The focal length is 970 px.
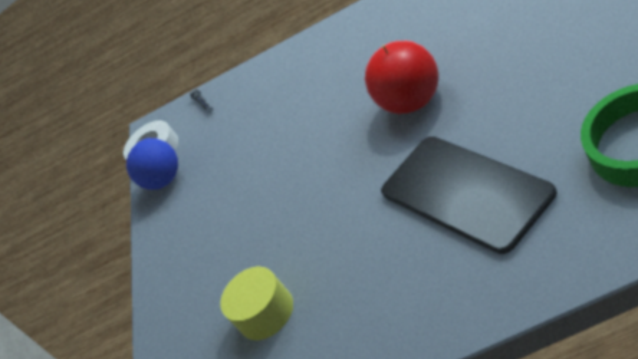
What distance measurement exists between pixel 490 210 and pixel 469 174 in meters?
0.050

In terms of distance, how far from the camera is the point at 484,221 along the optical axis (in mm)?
807

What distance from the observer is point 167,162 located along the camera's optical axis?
103.5cm

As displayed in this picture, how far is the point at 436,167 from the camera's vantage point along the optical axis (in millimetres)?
875

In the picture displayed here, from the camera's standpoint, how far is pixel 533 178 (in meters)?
0.812

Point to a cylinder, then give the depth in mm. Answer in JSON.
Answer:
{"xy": [256, 303], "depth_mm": 836}

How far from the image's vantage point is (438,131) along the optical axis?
917 mm

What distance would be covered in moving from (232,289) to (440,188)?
0.205m

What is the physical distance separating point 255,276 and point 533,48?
34.6cm

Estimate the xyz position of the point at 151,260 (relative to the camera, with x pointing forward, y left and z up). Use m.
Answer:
(0.995, 0.172, -0.083)

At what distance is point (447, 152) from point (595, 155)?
0.485 ft

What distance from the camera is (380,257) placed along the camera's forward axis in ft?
2.782

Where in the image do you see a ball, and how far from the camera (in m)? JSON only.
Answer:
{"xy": [151, 164], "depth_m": 1.027}

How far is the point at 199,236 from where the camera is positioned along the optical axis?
98.4cm

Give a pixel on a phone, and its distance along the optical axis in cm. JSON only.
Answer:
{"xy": [469, 194], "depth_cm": 83.5}

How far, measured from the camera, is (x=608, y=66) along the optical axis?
2.843 feet

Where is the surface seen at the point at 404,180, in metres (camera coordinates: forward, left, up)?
(0.884, -0.078, -0.001)
